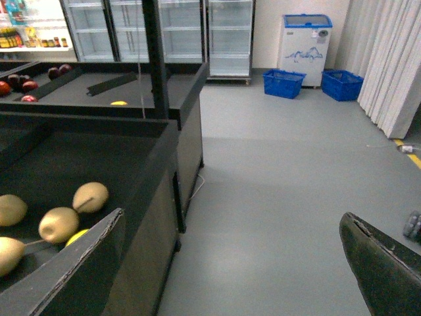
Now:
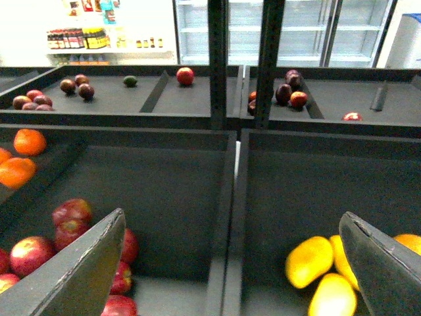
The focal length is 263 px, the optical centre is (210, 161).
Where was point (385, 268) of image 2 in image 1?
on the gripper
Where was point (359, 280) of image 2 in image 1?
on the gripper
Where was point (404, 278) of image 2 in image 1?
on the gripper
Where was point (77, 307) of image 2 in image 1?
on the gripper
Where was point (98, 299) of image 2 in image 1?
on the gripper
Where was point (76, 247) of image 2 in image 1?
on the gripper
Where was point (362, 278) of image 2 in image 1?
on the gripper
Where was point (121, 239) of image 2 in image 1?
on the gripper
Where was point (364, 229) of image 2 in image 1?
on the gripper
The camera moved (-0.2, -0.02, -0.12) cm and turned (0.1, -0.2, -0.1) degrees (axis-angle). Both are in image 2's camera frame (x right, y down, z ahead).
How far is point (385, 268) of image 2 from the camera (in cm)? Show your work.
Match in image 1: it moves with the camera, so can't triangulate
Depth by eye ≈ 7.7 cm
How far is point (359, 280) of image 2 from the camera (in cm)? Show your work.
Match in image 1: it moves with the camera, so can't triangulate
Depth by eye ≈ 8.9 cm
